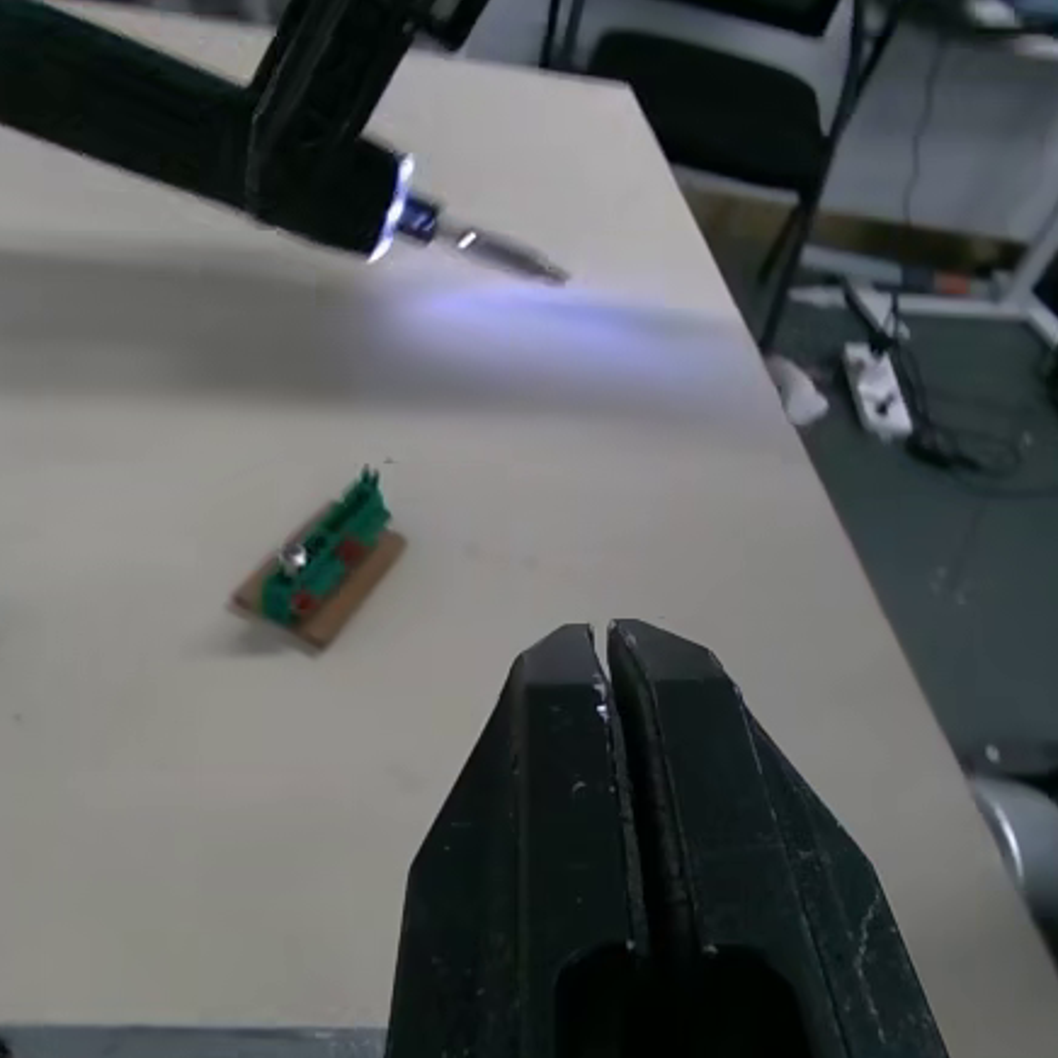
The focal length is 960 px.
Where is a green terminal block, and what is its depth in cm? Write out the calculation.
Position in the image: (319, 561)
Endpoints: (263, 615), (380, 499)
Apparent size = √((380 − 263)² + (615 − 499)²) = 165 px
Physical size ≈ 4.3 cm
Distance from the camera = focal length × physical size ÷ apparent size = 960 × 4.3 ÷ 165 = 25.0 cm
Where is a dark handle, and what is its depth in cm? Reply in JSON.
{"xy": [32, 69], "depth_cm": 26.7}
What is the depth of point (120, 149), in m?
0.281
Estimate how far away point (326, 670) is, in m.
0.234
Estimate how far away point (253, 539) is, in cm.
25.8
